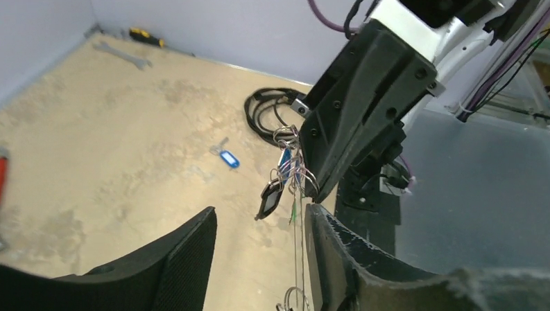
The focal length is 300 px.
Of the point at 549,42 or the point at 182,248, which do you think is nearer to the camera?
the point at 182,248

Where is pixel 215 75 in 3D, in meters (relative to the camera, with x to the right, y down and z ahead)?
(-0.151, -0.203, 0.764)

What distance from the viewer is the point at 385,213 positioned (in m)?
0.555

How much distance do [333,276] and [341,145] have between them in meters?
0.120

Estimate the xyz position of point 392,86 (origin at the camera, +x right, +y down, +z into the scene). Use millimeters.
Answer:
(81, -47, 204)

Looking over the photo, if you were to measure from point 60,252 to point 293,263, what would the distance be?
1.173ft

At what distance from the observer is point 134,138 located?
1.992ft

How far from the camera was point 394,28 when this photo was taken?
0.206m

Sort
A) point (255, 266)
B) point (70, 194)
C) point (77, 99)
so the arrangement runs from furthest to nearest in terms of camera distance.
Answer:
point (77, 99), point (70, 194), point (255, 266)

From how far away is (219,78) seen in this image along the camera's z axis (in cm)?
75.8

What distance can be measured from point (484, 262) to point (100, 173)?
2.332 ft

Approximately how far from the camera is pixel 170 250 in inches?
3.55

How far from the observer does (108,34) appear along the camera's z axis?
0.842 metres

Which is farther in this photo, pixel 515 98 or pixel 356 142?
pixel 515 98

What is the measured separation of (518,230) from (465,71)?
371 mm

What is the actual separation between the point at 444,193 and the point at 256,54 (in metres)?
0.572

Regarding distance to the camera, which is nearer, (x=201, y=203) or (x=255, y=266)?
(x=255, y=266)

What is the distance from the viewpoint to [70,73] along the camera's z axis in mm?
705

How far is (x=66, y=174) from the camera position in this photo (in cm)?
53.6

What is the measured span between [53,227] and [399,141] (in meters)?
0.581

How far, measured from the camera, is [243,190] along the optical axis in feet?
1.835

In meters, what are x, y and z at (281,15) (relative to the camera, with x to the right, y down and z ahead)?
(0.015, -0.336, 0.717)

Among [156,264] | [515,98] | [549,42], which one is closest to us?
[156,264]
